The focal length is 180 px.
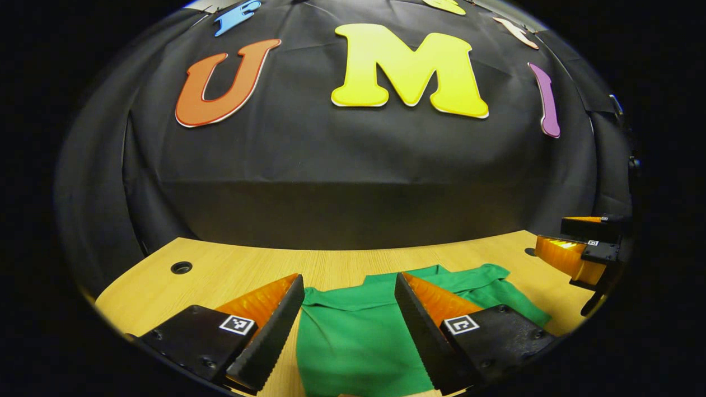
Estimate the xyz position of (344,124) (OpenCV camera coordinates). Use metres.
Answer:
(-0.015, -0.146, 0.286)

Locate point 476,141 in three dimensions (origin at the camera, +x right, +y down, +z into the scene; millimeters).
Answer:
(270, -144, 309)

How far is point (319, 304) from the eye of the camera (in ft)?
0.777

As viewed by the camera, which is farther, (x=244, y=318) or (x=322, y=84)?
(x=322, y=84)

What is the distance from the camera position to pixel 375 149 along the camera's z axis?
0.982 ft

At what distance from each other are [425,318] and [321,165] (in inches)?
11.11

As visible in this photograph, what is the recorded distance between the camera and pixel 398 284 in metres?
0.125

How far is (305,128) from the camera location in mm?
283

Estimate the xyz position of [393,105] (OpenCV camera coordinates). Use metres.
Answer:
(0.075, -0.194, 0.283)

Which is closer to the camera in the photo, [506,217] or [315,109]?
[315,109]

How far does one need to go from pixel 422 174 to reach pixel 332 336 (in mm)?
337

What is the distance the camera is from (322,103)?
275 mm

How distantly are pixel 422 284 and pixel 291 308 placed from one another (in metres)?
0.093

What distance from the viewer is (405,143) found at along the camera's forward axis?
0.982 feet

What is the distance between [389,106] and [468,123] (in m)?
0.183

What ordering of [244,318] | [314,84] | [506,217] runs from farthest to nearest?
[506,217] → [314,84] → [244,318]

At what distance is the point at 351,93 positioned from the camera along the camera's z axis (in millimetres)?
272

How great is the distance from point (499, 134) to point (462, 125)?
0.131m

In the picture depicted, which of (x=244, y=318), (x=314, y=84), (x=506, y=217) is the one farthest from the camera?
(x=506, y=217)

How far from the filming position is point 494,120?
0.300 m

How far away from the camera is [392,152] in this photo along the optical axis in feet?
0.990

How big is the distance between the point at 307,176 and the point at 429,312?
0.282 meters

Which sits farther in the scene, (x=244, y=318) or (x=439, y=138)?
(x=439, y=138)
